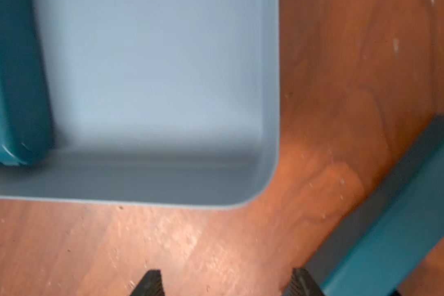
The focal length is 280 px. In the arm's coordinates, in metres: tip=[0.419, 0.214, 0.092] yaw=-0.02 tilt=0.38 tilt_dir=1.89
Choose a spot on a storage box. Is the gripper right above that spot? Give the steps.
Storage box: pixel (155, 30)
Where the gripper would land: (251, 204)
Error right in the image ≈ -0.060 m
Error up in the image ≈ 0.101 m
Image right, in the arm's axes = (cos(yaw), sin(yaw)) = (cos(-0.02), sin(-0.02)) = (1.000, -0.020)
Image up, in the arm's axes = (-sin(yaw), cos(yaw)) = (0.020, 1.000)
Move = error right × image right + error up × image up = -0.060 × (1.000, -0.020) + 0.101 × (0.020, 1.000) = (-0.058, 0.102) m
New position = tip + move = (0.419, 0.214) + (-0.058, 0.102) = (0.361, 0.316) m
Distance to move = √((-0.058)² + 0.102²) = 0.117 m
Lined up (within 0.02 m)? 0.117 ≥ 0.02, so no
